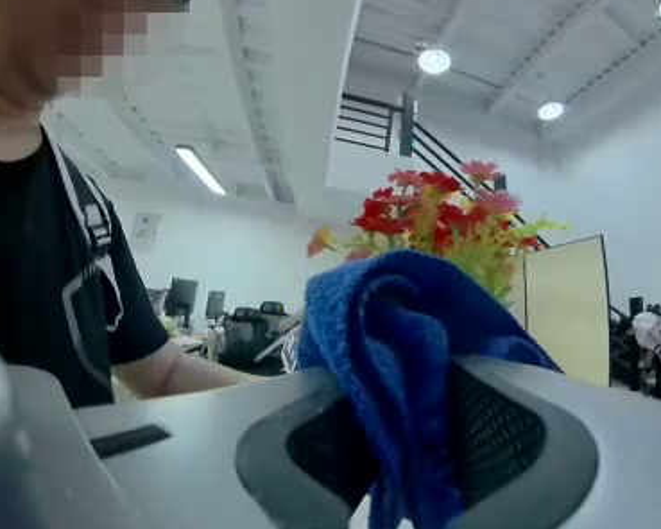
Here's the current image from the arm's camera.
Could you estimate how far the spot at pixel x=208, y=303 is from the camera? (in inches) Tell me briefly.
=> The spot at pixel x=208, y=303 sits 140.6 in from the camera.
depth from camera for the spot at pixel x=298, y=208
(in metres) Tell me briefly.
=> Seen from the camera, the spot at pixel x=298, y=208 lies at a depth of 4.096 m.
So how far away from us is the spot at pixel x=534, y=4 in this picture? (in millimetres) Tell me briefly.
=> The z-distance from the camera to the spot at pixel x=534, y=4 is 2310 mm.
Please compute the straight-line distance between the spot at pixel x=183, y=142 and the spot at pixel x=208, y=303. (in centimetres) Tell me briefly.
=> Going straight from the spot at pixel x=183, y=142 to the spot at pixel x=208, y=303 covers 203.2 cm.
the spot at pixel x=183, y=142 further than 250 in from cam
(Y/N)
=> N
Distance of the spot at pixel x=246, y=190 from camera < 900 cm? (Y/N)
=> Y
